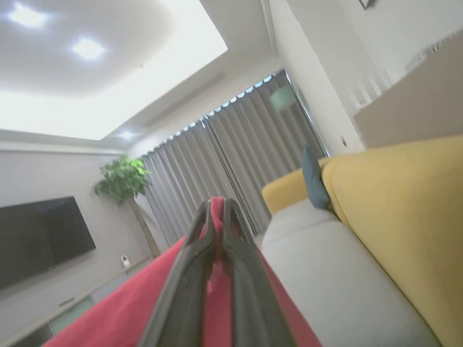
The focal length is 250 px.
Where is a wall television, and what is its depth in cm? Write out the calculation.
Location: (17, 242)
Endpoints: (8, 206), (37, 274)
Size in pixels = √((37 - 8)² + (274 - 206)²) = 74 px
Actual size ≈ 71.5 cm
Depth = focal length × actual size / size in pixels = 250 × 71.5 / 74 = 241.6 cm
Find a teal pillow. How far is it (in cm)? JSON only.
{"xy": [312, 180], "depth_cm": 180.3}
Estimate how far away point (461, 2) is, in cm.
75.5
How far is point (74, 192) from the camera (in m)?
3.194
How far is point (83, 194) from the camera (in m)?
3.294
